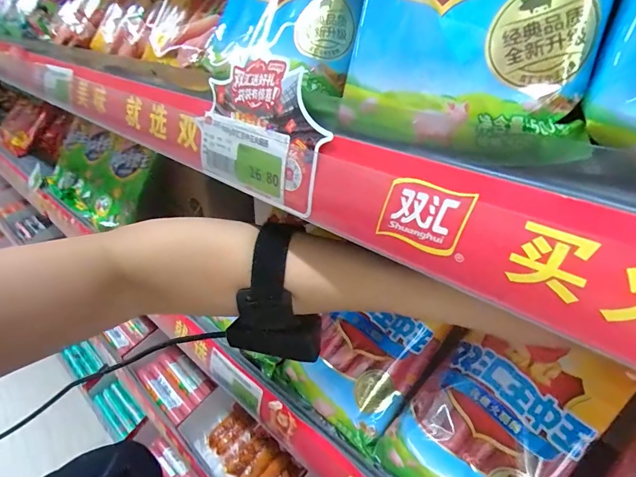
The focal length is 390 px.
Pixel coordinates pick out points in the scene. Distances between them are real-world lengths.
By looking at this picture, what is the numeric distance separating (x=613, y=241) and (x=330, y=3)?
0.563ft

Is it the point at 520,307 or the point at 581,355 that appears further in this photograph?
the point at 581,355

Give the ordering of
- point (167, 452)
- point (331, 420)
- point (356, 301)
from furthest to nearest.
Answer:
point (167, 452)
point (331, 420)
point (356, 301)

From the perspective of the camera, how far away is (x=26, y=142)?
855 millimetres

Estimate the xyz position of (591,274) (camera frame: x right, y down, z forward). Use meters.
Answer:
(0.089, 0.012, 0.127)

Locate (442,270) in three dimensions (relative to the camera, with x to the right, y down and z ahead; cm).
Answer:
(5.2, 1.3, 16.2)

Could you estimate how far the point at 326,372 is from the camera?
33.1 cm

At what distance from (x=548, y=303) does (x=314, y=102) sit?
5.51 inches

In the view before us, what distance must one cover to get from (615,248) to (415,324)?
0.20 m

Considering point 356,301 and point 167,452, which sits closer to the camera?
point 356,301

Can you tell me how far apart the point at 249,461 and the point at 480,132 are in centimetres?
56.7

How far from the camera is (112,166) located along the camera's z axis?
0.57m

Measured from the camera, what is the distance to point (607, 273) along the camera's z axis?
0.407 ft

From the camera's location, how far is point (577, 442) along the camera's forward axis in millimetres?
242

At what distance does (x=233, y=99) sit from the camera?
0.745ft

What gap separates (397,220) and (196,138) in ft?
0.52

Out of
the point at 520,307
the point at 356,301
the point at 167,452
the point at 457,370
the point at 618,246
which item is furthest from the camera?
the point at 167,452

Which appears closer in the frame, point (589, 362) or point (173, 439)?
point (589, 362)

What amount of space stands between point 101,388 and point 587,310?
1.09 metres

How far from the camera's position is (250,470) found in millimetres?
546

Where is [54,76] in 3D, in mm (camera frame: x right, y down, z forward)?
(-281, -173, 413)

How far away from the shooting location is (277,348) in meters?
0.30

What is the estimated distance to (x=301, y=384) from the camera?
13.24 inches
